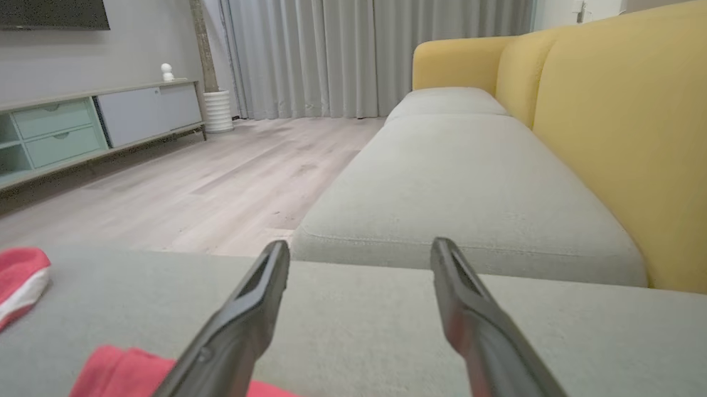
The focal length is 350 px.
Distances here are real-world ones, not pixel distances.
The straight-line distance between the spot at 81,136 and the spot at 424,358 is 2.42 meters.
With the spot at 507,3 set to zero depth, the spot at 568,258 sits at -2.63 meters.
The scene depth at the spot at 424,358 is 0.26 meters.
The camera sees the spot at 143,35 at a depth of 2.76 meters.
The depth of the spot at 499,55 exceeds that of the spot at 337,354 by 2.14 meters.
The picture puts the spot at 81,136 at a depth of 2.00 meters.
